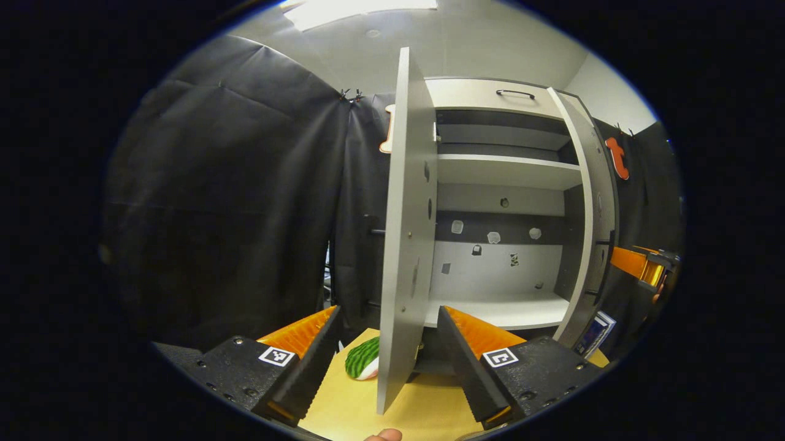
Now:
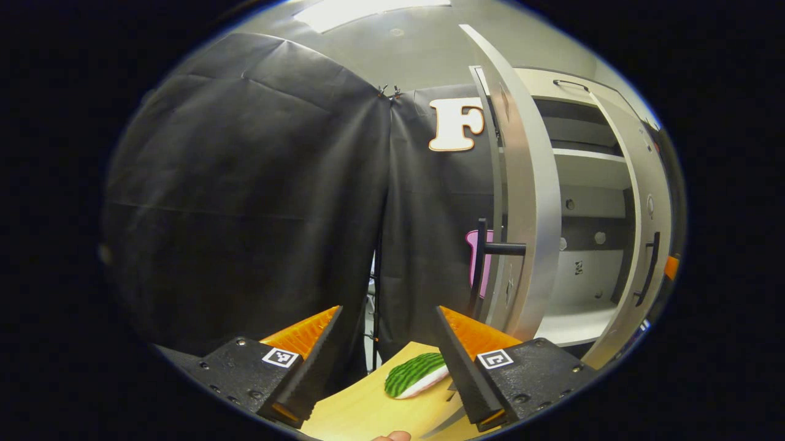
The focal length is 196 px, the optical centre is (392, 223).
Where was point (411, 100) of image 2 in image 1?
[369, 103]
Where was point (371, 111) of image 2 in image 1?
[331, 115]
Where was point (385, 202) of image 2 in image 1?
[338, 199]
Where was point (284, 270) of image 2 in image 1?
[251, 259]
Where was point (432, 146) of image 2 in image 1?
[382, 148]
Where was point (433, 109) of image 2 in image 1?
[388, 113]
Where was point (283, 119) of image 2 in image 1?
[252, 126]
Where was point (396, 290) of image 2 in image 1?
[349, 279]
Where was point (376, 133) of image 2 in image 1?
[333, 136]
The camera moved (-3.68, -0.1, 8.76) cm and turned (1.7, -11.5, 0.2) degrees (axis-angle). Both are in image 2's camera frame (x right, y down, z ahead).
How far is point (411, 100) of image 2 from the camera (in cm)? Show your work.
In image 1: (369, 103)
Lens distortion: too large to triangulate
Estimated depth ~ 76.2 cm
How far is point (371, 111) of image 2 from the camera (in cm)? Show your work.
In image 1: (331, 115)
Lens distortion: too large to triangulate
Estimated depth ~ 67.5 cm
